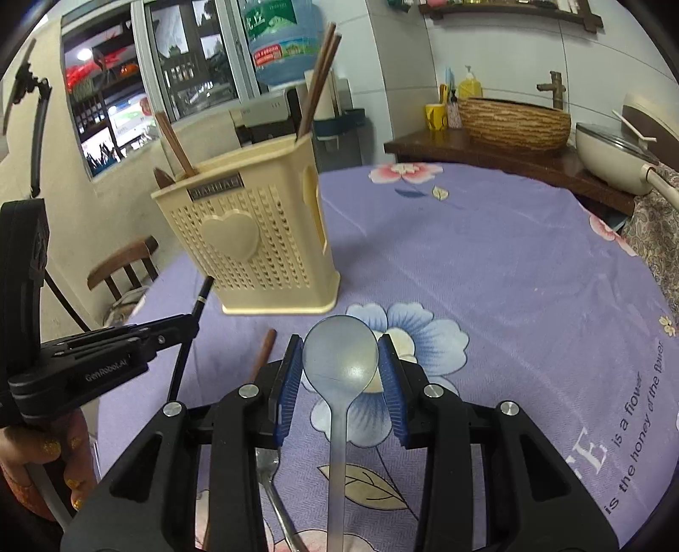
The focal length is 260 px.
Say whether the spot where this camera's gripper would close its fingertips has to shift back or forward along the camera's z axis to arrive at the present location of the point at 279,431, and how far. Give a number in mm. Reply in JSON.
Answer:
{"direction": "back", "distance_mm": 62}

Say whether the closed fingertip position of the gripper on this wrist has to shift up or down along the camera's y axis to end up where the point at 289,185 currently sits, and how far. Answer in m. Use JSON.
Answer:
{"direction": "up", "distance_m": 0.096}

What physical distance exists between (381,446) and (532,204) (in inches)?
15.82

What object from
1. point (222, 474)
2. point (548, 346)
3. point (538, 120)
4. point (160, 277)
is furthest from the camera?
point (538, 120)

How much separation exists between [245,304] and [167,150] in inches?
33.37

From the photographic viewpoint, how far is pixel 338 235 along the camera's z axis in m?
0.354

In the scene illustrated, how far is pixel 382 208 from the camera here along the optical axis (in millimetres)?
391

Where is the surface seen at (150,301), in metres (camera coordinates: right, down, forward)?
(-0.294, 0.043, 0.329)

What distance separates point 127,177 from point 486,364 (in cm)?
106.7

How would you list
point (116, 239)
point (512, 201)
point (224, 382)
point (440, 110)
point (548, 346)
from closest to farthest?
point (548, 346)
point (224, 382)
point (512, 201)
point (116, 239)
point (440, 110)

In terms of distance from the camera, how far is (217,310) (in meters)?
0.283

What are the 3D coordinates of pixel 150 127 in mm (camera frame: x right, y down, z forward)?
(-725, -564, 690)

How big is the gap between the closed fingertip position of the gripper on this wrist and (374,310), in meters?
0.115

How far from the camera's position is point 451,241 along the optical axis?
29.6 centimetres

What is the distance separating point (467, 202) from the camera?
1.190 ft

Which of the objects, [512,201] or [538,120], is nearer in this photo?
[512,201]

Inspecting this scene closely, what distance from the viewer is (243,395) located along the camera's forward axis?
2.94 inches

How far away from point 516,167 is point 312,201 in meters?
0.598

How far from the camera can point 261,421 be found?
2.69 inches

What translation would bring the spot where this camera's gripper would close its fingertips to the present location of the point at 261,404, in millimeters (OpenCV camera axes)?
(-26, 6, -54)

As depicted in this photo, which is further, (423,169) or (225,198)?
(423,169)

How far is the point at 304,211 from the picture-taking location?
0.187m

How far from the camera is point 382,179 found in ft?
1.573

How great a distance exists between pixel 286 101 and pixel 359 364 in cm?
79.7

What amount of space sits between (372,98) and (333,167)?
0.966ft

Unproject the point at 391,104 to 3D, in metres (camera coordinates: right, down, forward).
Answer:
(0.180, -0.580, 0.747)

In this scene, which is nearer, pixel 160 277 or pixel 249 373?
pixel 249 373
